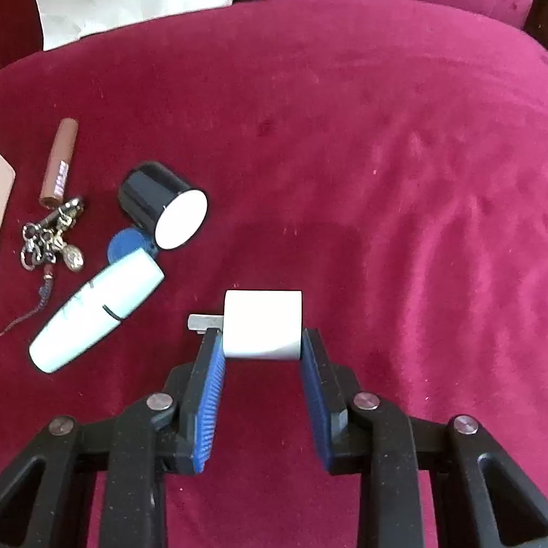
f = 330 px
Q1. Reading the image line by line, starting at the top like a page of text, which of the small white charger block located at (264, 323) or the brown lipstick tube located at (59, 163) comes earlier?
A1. The brown lipstick tube.

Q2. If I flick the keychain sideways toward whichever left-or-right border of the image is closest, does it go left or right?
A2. Left.

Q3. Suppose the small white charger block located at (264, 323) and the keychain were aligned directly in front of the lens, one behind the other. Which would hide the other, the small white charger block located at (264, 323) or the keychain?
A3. The small white charger block.

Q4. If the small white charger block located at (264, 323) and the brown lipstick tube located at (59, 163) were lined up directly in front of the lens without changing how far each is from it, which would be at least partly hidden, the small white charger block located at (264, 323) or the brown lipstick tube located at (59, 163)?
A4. The brown lipstick tube.

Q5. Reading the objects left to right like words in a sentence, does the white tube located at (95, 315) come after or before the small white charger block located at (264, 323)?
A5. Before.

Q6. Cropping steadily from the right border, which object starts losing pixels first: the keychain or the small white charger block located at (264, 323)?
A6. The small white charger block.

